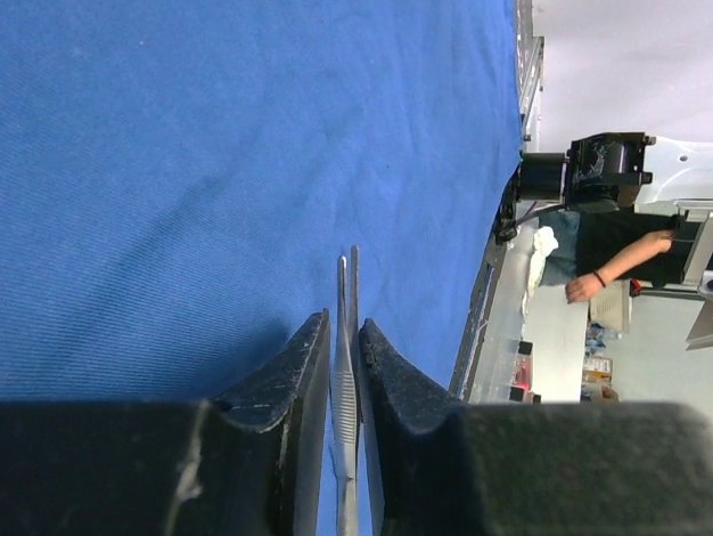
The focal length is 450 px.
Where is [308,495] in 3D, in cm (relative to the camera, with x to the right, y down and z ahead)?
(-1.1, 5.2, 10.0)

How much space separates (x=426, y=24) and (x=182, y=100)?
0.186m

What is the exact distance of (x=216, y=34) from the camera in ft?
0.376

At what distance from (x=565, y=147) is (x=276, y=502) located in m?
0.946

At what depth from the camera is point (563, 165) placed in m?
0.561

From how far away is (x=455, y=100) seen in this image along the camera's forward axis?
306 mm

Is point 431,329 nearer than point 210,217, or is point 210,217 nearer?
point 210,217

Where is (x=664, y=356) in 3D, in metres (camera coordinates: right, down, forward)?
(1.913, 0.548, 2.773)

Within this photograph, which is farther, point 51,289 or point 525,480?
point 51,289

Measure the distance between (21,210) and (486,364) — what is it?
1.902 ft

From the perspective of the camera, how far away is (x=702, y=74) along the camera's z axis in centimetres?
70.1

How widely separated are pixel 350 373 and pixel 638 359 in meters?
3.190

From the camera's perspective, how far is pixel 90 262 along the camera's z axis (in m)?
0.090

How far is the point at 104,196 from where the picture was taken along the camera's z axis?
9.2 centimetres

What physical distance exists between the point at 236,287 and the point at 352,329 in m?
0.064

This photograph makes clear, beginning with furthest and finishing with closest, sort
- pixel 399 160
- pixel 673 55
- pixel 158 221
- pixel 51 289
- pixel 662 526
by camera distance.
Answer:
pixel 673 55, pixel 399 160, pixel 158 221, pixel 51 289, pixel 662 526

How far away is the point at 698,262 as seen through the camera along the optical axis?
3.026ft

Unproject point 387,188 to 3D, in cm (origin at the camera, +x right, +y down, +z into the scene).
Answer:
(1.5, -3.9, 22.1)

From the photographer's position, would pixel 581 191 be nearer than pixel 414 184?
No

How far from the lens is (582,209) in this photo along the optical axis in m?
0.552

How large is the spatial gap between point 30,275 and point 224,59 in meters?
0.073

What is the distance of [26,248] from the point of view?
0.079 m

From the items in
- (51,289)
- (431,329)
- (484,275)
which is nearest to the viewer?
(51,289)
